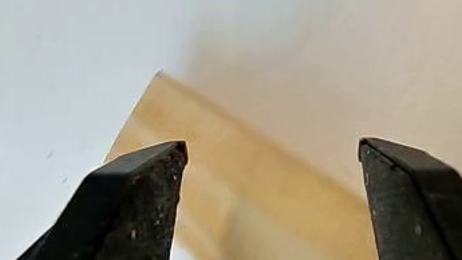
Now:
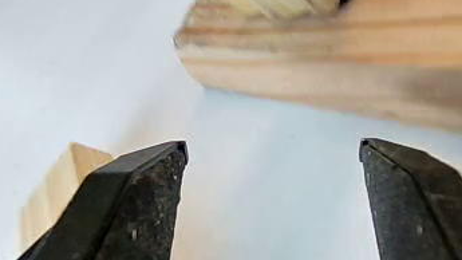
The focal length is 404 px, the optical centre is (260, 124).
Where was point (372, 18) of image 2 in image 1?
moved
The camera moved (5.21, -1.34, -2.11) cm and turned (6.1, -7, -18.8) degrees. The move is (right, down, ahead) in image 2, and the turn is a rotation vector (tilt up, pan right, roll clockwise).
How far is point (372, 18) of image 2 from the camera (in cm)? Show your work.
In image 1: it moved, so can't triangulate
Depth by eye ≈ 11.4 cm
